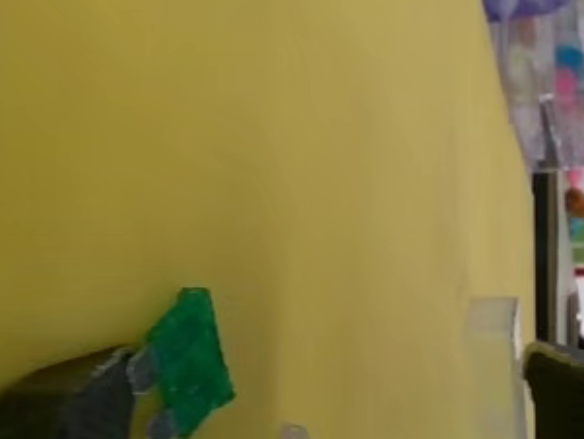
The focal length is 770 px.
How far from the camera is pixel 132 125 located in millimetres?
105

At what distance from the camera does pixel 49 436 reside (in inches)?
2.71

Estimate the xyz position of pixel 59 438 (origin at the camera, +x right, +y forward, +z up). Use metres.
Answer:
(-0.022, 0.069, -0.020)

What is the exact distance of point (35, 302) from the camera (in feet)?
0.273

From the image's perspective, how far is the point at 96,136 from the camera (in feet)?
0.320

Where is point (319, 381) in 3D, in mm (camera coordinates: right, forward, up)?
(6, 165, -35)

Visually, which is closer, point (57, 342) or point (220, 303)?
point (57, 342)

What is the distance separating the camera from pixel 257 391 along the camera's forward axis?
0.134 meters

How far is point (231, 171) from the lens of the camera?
132 mm

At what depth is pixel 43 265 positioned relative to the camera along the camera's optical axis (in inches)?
3.35

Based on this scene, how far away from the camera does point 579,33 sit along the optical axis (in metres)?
0.621

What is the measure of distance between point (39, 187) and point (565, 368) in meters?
0.065

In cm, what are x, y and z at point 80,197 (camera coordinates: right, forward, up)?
(-2.6, 9.3, 0.3)

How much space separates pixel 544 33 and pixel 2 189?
2.009 ft

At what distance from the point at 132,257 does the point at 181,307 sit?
0.037 feet

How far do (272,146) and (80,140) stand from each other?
5.9 cm

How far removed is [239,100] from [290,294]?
40 mm

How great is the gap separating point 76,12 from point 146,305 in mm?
39

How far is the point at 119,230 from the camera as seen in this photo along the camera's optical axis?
0.328 ft
